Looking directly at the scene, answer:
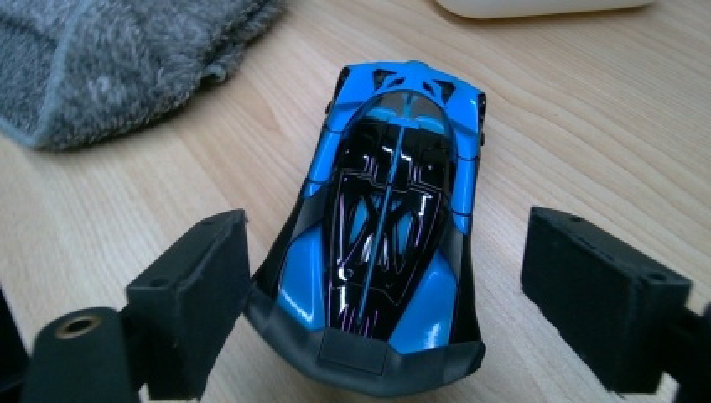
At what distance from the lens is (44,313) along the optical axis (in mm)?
130

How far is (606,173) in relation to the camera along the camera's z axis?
0.564ft

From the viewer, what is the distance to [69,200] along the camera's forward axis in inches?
6.04

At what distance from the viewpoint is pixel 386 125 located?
0.136 m

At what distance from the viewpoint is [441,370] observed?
0.101 m

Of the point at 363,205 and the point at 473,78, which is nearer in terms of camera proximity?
the point at 363,205

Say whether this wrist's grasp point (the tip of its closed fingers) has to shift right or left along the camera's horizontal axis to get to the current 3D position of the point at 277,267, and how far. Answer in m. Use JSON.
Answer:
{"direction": "left", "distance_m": 0.033}

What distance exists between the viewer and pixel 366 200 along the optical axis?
123 millimetres

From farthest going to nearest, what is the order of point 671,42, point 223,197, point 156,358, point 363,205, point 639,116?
1. point 671,42
2. point 639,116
3. point 223,197
4. point 363,205
5. point 156,358

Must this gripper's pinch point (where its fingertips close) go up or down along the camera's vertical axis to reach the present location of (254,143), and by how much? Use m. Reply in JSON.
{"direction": "up", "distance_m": 0.034}

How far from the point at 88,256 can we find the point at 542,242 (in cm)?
15.9

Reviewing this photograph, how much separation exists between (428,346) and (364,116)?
0.083 m

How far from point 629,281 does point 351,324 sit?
0.069 metres

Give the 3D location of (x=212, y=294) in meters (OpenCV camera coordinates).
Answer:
(-0.028, 0.018, 0.071)

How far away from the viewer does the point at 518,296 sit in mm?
140

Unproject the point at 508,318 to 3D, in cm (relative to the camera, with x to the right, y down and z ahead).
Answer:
(5.8, 4.4, 13.6)

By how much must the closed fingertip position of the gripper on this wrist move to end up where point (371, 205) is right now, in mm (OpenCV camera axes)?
(-3, -5, 9)

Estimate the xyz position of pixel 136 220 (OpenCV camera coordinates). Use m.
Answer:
(-0.090, 0.008, 0.150)

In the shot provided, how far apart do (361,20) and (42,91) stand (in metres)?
0.172

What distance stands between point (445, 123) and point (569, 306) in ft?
0.271

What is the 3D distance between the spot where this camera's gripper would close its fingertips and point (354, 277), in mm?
19

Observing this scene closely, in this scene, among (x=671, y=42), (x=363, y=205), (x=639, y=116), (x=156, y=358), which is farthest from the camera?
(x=671, y=42)

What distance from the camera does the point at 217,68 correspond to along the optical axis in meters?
0.188

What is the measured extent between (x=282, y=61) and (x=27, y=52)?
12.3 centimetres

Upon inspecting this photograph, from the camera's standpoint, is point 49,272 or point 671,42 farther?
point 671,42

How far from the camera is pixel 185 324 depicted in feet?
0.201

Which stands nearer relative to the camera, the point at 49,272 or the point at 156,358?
the point at 156,358
